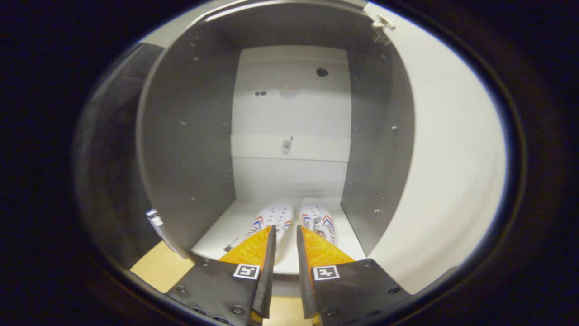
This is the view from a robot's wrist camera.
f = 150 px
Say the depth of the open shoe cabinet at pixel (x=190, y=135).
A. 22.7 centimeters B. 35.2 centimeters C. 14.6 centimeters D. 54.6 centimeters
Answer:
A
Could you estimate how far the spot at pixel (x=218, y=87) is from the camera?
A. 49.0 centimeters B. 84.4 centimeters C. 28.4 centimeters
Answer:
C
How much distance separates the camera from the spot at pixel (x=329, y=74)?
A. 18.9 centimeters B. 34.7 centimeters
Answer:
B
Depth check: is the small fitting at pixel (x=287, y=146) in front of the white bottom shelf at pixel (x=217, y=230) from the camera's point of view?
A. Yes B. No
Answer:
B
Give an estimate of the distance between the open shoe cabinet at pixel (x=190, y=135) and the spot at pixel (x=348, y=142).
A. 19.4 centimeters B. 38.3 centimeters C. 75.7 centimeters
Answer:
B
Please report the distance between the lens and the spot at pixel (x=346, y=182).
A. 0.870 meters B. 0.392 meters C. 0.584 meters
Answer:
B
